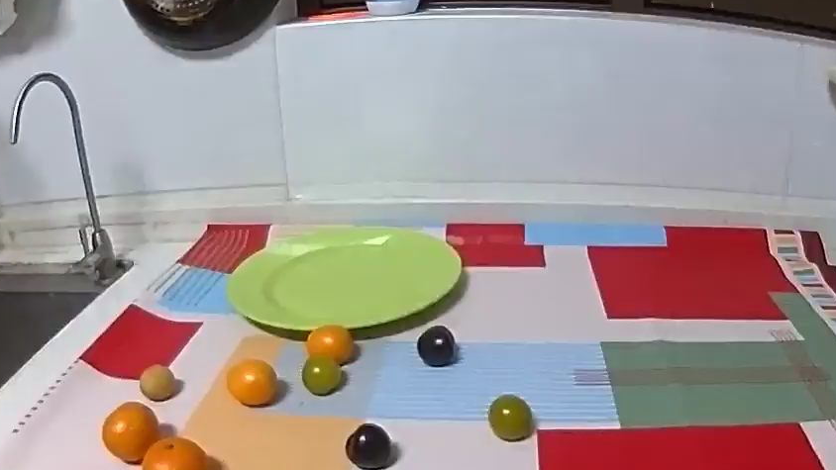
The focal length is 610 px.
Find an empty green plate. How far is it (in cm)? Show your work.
Position in the image: (346, 277)
Edges: (226, 286), (463, 272)
Size in the image = sqrt((463 - 226)^2 + (286 - 272)^2) = 237 px
Actual size ≈ 21.8 cm
Depth = focal length * actual size / size in the image = 610 * 21.8 / 237 = 56.1 cm
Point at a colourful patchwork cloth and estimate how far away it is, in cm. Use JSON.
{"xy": [689, 267], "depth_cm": 59.1}
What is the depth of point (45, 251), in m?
0.688
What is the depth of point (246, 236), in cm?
65.5
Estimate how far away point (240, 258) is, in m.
0.625
